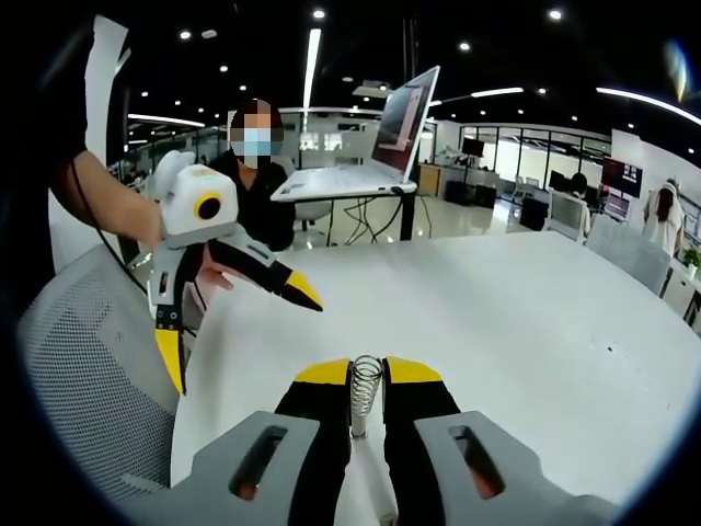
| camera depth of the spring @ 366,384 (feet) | 0.4 |
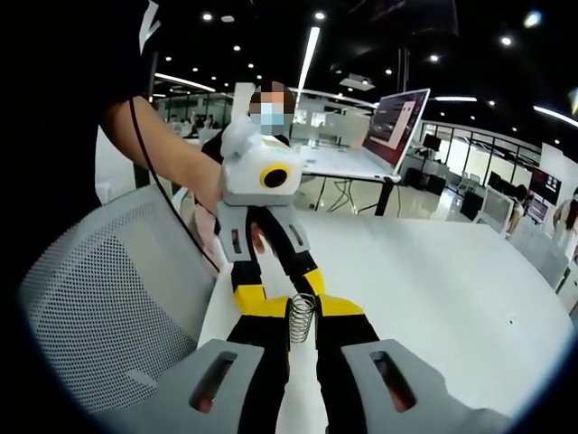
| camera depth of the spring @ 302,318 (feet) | 0.4 |
